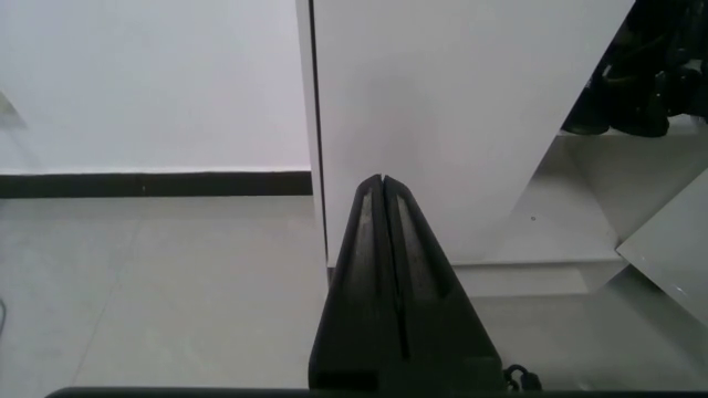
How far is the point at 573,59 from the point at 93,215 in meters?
0.733

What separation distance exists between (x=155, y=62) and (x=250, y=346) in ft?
1.366

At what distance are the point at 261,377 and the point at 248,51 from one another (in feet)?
1.453

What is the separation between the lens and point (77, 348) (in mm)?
513

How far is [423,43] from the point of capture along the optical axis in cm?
24.4

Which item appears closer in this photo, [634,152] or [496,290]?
[634,152]

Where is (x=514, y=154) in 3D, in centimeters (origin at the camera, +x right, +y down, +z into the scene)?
(14.9, -4.5, 32.8)

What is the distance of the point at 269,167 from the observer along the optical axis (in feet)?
2.017

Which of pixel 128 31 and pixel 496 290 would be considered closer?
pixel 128 31

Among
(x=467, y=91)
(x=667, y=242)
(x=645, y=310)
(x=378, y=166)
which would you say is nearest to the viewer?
(x=467, y=91)

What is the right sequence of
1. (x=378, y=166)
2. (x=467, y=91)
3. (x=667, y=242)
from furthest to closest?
(x=667, y=242)
(x=378, y=166)
(x=467, y=91)

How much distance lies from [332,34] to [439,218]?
232 millimetres

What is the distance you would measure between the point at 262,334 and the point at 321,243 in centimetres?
20.6

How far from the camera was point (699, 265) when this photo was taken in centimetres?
40.5

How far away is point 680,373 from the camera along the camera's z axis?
52.5 centimetres

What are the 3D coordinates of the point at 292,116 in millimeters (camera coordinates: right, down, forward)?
(-90, -132, 546)

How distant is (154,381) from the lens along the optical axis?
0.486 metres

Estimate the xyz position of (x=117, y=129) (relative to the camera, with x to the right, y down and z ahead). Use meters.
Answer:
(-0.362, -0.114, 0.552)

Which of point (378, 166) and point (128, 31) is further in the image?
point (128, 31)

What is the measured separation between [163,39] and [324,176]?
31.2 centimetres

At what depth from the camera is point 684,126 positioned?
0.400 meters

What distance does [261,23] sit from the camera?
0.449m

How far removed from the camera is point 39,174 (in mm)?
606
